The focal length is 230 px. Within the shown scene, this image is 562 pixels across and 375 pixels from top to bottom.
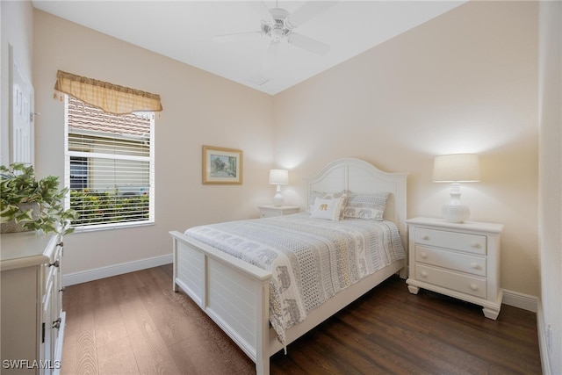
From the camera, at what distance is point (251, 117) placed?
425 cm

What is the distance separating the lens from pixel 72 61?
8.39ft

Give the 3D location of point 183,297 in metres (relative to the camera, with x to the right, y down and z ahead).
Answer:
(-0.97, 1.08, 2.29)

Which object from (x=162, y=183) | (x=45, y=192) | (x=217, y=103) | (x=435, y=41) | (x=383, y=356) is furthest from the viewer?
(x=217, y=103)

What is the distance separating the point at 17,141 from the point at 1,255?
1406 mm

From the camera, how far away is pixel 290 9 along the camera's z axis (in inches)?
92.6

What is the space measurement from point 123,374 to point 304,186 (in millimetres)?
3194

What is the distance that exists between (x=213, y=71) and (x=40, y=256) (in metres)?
3.51

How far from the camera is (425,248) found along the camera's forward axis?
224cm

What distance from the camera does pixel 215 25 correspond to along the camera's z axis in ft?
8.43

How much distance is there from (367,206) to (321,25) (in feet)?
6.96

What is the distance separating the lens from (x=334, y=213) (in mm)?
2777

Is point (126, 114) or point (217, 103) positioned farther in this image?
point (217, 103)

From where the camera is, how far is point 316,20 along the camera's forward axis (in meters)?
2.48

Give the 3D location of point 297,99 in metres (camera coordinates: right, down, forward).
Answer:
(0.29, -1.56, 4.11)

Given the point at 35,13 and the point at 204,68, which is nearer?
the point at 35,13

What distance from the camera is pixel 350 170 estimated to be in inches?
126

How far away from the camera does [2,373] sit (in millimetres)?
757

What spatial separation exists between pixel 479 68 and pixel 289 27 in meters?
1.88

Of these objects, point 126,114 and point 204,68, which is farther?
point 204,68

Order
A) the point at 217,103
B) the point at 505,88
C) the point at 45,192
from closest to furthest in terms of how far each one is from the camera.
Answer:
the point at 45,192
the point at 505,88
the point at 217,103

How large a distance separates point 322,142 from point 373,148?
34.1 inches

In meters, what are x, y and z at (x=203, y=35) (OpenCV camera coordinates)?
(-0.93, -1.81, 2.76)
